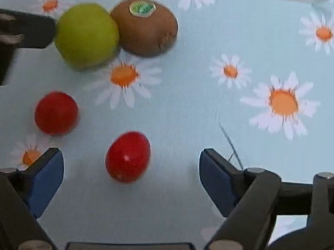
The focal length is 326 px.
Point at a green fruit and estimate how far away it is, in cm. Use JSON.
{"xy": [86, 35], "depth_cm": 25.4}
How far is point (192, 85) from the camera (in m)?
0.263
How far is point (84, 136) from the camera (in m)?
0.243
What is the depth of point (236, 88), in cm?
25.5
